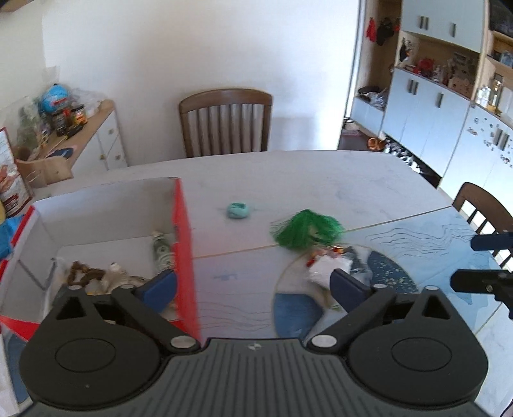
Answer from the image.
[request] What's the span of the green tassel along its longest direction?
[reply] Best guess, 11.8 cm.
